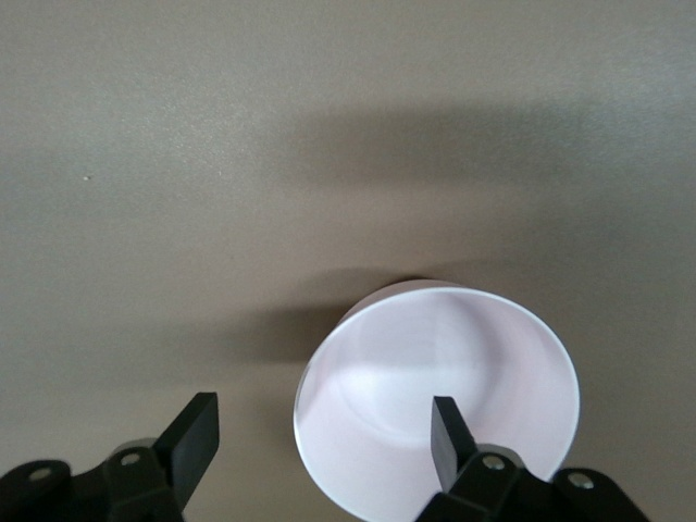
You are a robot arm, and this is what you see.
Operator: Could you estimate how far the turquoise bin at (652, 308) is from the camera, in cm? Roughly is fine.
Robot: I can't see the turquoise bin here.
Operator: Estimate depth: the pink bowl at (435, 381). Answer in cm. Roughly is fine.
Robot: Roughly 21 cm from the viewpoint.
